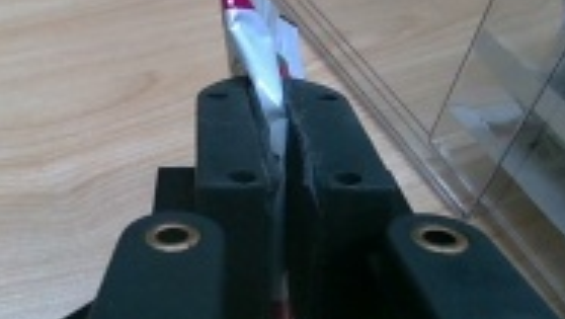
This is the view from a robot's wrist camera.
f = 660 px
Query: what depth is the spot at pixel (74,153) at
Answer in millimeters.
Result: roughly 228 millimeters
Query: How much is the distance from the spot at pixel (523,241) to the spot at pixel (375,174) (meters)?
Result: roughly 0.160 meters
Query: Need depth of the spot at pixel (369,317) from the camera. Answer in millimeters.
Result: roughly 85 millimeters
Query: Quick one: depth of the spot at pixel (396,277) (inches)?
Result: roughly 2.9 inches
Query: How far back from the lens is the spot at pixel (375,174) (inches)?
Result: roughly 3.3 inches
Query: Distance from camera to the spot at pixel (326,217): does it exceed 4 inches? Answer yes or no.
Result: no
